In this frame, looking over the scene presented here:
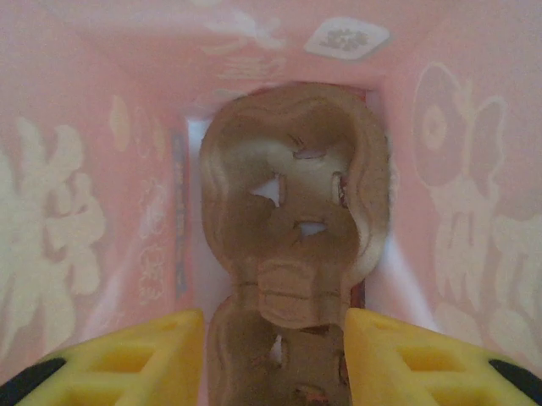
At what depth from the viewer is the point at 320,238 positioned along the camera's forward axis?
19.2cm

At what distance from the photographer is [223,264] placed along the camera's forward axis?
0.19 meters

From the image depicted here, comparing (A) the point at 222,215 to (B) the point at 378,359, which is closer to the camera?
(B) the point at 378,359

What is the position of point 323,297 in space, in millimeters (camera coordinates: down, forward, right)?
(50, 169, 25)

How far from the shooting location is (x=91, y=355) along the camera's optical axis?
66 mm

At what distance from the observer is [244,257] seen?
189mm

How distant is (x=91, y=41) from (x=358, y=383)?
0.13m

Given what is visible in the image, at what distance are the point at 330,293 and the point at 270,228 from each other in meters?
0.06

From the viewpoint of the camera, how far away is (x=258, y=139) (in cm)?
19.2

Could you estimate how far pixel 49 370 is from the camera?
61 mm

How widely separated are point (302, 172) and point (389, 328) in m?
0.13

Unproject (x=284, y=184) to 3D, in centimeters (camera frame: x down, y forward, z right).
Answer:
(-1.0, 20.6, 0.7)

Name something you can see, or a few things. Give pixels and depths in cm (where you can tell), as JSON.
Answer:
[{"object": "pink-lit bag", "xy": [76, 169]}, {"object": "brown pulp cup carrier", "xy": [293, 211], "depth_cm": 20.6}]

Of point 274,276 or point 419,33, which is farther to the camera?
point 274,276

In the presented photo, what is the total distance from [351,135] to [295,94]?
0.04 meters

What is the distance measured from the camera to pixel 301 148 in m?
0.20

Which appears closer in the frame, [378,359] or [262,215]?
[378,359]

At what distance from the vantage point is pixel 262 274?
179 mm
